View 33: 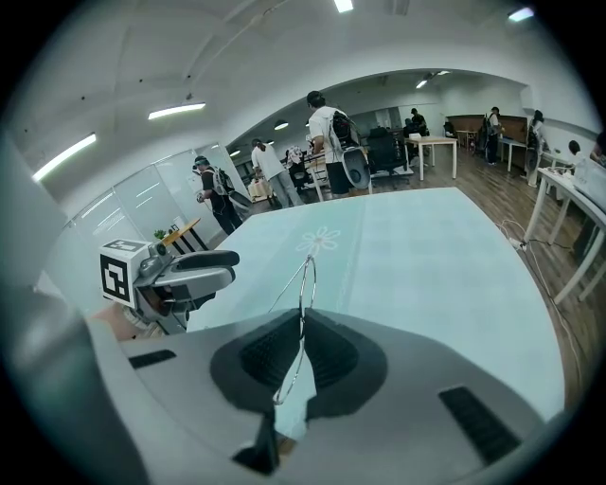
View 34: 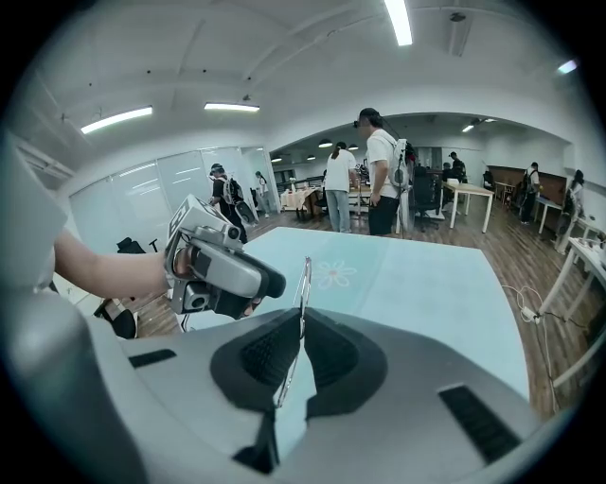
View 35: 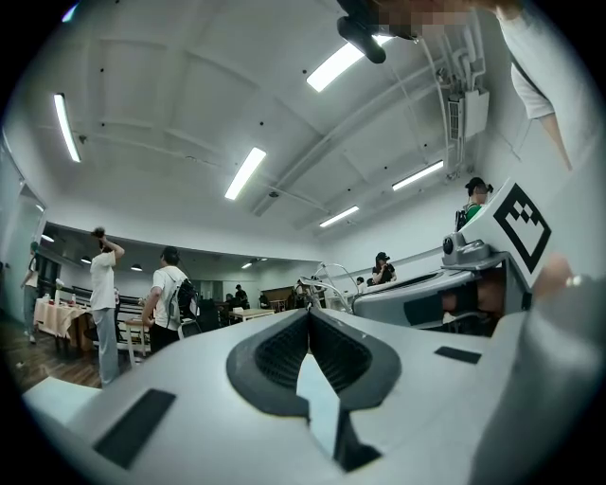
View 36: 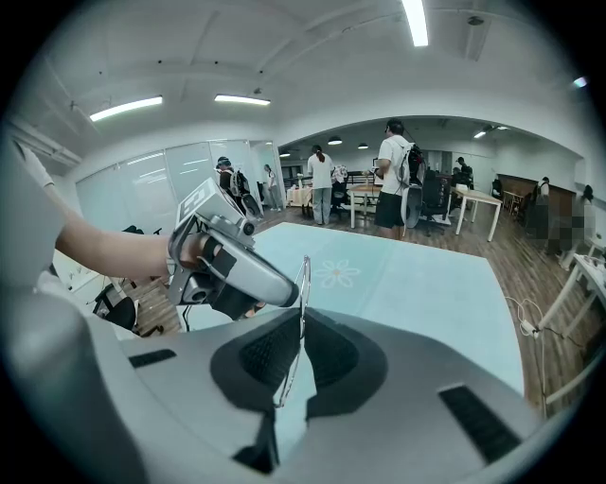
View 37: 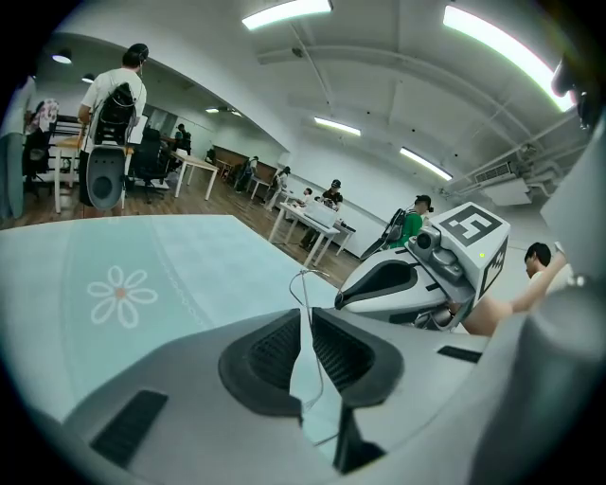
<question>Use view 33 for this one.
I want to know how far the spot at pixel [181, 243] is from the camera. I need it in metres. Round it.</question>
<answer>2.6 metres</answer>
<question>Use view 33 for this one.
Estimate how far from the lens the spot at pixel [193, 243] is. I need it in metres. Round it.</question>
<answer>2.8 metres</answer>
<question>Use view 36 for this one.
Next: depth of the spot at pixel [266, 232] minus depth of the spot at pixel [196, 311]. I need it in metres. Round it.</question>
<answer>0.5 metres</answer>
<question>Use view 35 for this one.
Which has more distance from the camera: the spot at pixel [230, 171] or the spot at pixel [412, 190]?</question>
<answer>The spot at pixel [412, 190]</answer>
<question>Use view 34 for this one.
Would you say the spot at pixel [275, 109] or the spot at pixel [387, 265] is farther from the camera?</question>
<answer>The spot at pixel [275, 109]</answer>
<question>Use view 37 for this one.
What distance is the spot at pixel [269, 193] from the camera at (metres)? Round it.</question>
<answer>4.2 metres</answer>
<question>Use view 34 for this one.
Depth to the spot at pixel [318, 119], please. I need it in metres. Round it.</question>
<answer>2.8 metres</answer>
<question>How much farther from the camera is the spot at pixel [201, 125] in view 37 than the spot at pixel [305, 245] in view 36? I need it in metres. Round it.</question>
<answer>2.9 metres</answer>
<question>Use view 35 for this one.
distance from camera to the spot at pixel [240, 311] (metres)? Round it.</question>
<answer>2.8 metres</answer>
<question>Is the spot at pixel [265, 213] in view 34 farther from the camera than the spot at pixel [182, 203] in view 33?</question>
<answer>Yep</answer>
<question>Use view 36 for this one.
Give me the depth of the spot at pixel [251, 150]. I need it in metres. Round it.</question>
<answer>3.7 metres</answer>
